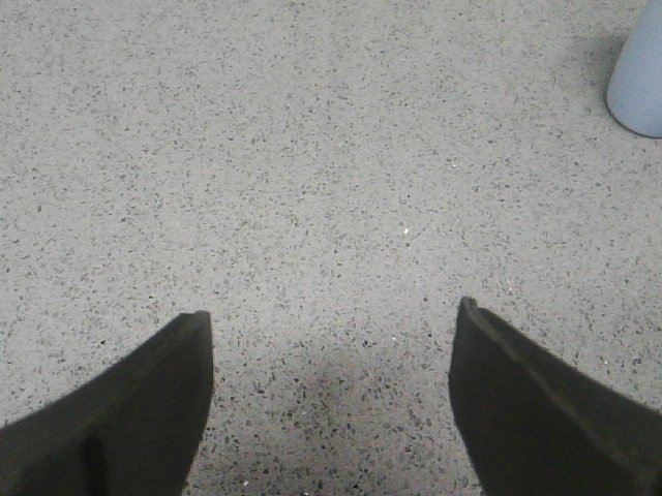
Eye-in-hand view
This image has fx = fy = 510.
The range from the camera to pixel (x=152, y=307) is 264 mm.
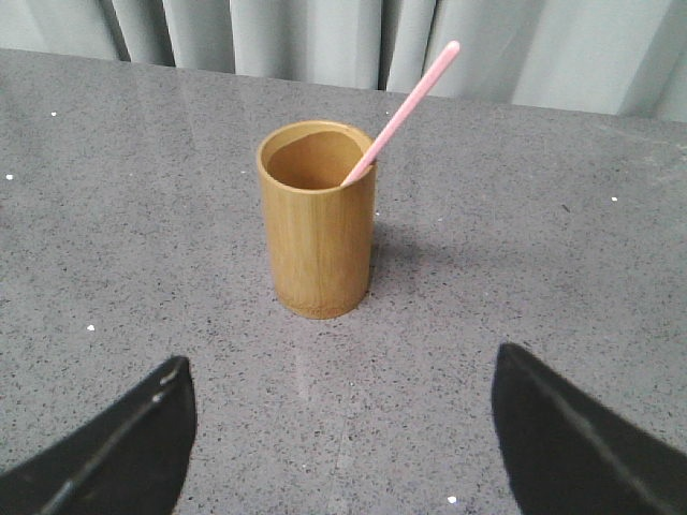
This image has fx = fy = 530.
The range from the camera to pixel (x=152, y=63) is 723 mm.
